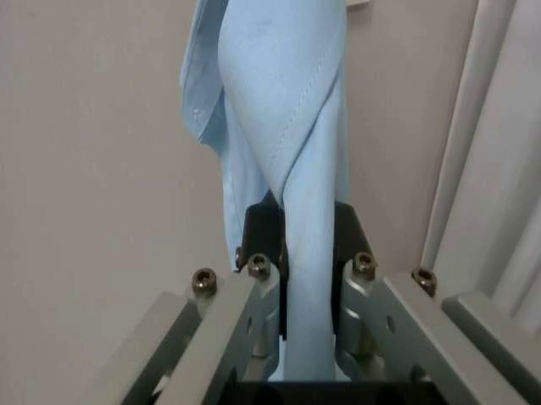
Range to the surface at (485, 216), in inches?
I'd estimate 19.0 inches.

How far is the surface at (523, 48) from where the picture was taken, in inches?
About 15.3 inches from the camera.

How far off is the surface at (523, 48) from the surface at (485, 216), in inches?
Estimated: 8.0 inches.

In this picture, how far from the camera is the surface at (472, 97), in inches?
Estimated at 18.0 inches.

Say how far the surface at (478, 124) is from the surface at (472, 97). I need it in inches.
About 1.3 inches apart.

